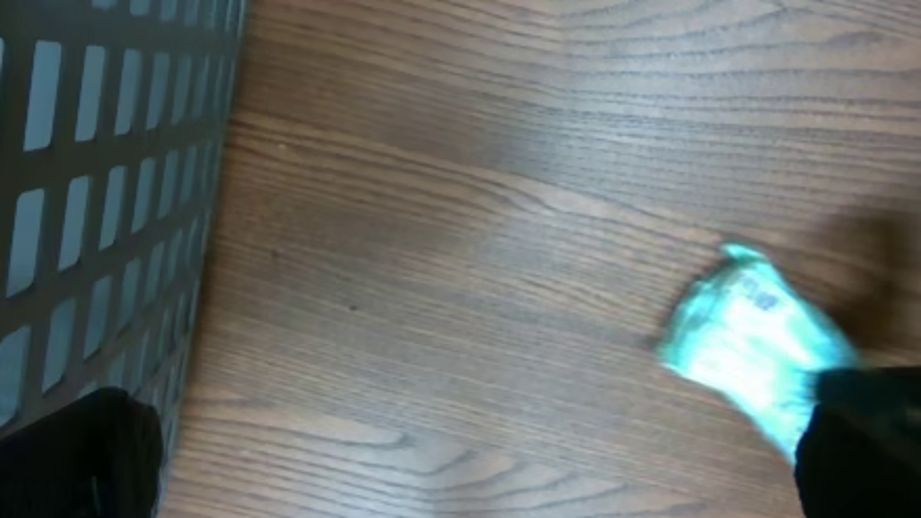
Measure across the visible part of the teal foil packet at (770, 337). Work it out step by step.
Physical size ≈ 6.5 cm
Opposite edges: (726, 396), (801, 298)
Size in pixels = √((801 - 726)² + (396 - 298)²) = 123 px
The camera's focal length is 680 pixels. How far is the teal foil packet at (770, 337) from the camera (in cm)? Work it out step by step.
Distance from the camera = focal length · physical size / size in pixels = 680 · 6.5 / 123 = 35.9 cm
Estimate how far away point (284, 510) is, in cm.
40.5
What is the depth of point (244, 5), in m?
0.35
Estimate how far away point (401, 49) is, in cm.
36.6
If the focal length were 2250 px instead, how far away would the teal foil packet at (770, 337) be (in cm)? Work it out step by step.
Distance from the camera = focal length · physical size / size in pixels = 2250 · 6.5 / 123 = 118.9 cm
